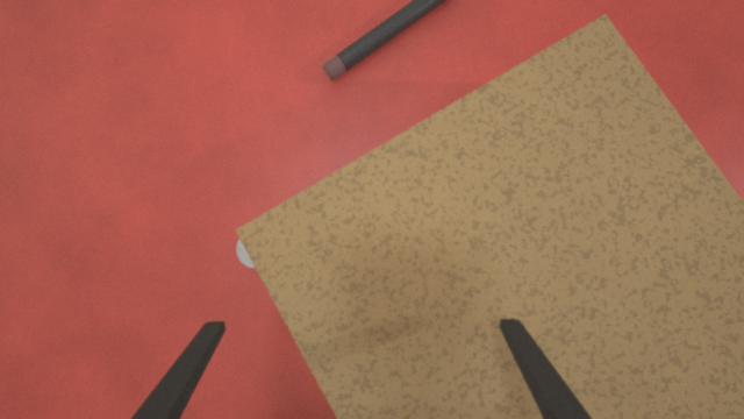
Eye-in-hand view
Find the gripper displacement, left-right and up-down in the camera view, that aligns it with the box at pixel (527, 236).
[1] 6.4cm to the right and 1.9cm up
[2] 6.4cm to the left and 1.9cm up
[1]

How much do the fingers need to go left or right to get in line with the marker?
0.8cm to the right

Please say distance from gripper finger tip until the spot at pixel (222, 9).
[1] 10.0cm
[2] 44.4cm
[3] 21.1cm
[3]

